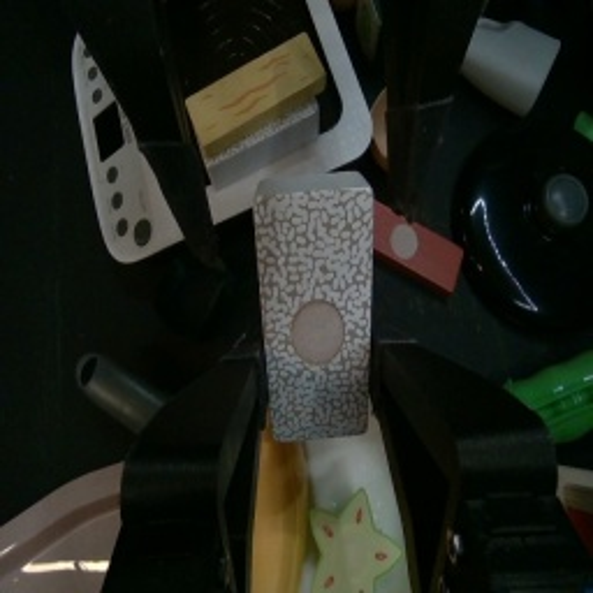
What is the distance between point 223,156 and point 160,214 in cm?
5.0

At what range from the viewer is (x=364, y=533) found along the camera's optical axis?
19.1 centimetres

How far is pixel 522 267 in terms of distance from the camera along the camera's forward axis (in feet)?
0.74

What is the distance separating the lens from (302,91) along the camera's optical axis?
0.20 metres

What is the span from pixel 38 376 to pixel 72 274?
0.05 metres

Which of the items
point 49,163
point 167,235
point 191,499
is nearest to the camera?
point 191,499

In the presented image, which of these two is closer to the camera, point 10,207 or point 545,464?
point 545,464

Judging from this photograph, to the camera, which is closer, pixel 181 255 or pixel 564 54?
pixel 181 255

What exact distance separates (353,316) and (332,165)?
12.2 cm

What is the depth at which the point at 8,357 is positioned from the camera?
23.6cm

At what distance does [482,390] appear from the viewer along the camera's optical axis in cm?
8.6

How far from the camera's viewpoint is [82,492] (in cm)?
21.0

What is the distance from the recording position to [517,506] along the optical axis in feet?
0.23

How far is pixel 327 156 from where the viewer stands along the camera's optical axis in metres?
0.22

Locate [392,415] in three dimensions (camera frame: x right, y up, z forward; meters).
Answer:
(0.031, -0.030, 0.119)

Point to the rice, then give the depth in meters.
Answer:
[313,302], 0.118 meters

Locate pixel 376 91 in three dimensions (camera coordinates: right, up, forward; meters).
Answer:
(0.059, 0.116, 0.276)

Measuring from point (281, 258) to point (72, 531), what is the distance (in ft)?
0.64
